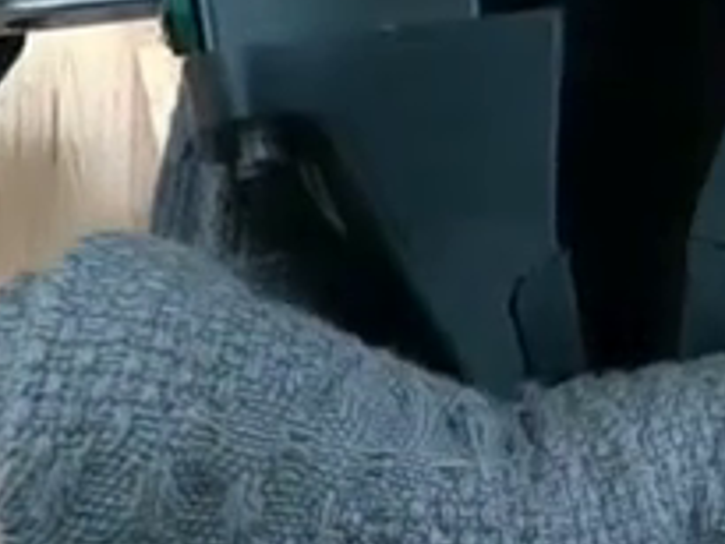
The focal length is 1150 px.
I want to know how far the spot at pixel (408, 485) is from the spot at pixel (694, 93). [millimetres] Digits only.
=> 47
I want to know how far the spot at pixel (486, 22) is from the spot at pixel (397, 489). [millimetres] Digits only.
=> 38
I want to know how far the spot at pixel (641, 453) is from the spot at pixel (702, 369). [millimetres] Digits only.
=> 13
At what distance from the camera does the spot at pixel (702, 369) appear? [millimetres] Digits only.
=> 103
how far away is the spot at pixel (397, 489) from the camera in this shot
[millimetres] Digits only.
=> 87
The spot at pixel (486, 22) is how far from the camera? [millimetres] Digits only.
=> 95
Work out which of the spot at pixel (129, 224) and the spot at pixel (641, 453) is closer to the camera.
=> spot at pixel (641, 453)
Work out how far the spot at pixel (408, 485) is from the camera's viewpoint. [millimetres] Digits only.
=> 87
